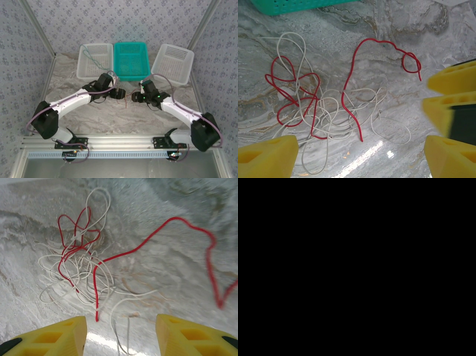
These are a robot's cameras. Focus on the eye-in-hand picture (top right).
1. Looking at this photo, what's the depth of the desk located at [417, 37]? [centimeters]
About 32.6 cm
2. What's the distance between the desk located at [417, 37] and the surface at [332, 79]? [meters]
About 0.222 m
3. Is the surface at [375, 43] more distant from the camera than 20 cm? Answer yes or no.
Yes
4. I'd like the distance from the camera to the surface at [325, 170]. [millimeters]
About 203 mm
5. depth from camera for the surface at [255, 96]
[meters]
About 0.183 m
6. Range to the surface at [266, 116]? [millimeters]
About 185 mm
